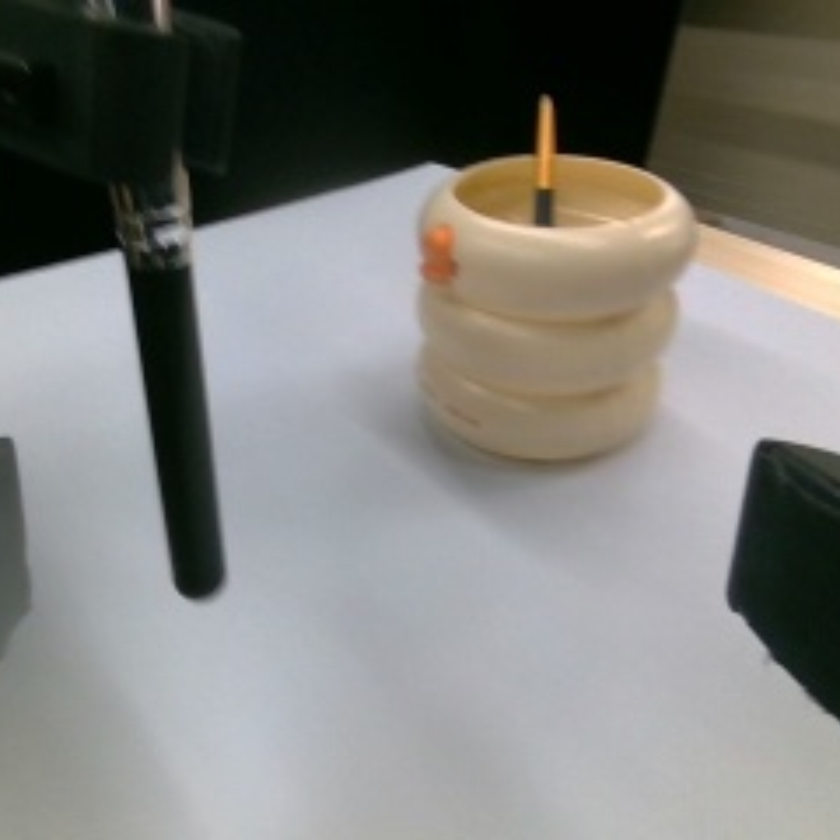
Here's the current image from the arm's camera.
What depth would a depth sensor at the camera report for the cup, in centimeters? Return JSON.
=> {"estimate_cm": 26.1}
I'm wondering whether the cup is less wide than 20 cm. Return JSON.
=> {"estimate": true}
